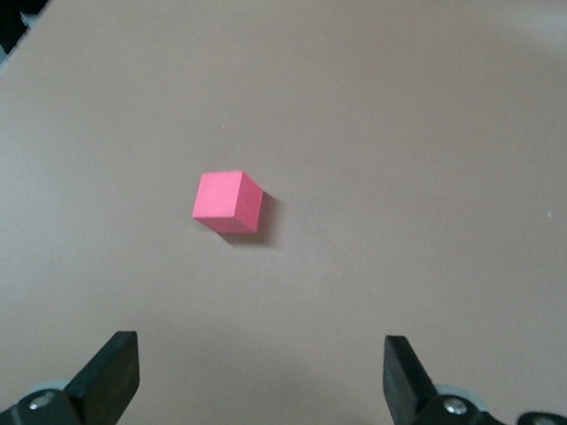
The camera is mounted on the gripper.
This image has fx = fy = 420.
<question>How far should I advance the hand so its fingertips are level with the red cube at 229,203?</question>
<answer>12.8 inches more.</answer>
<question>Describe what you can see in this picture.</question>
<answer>A single pink cube sits on a plain beige-grey surface, with two black gripper fingers reaching in from the bottom corners.</answer>
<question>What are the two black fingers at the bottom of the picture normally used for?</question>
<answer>They are used for gripping and holding objects.</answer>
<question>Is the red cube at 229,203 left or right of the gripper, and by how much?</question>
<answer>It comes to 2.3 inches to the left.</answer>
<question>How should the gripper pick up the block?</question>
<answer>Close the fingers evenly on two opposite sides of it, then lift it straight up.</answer>
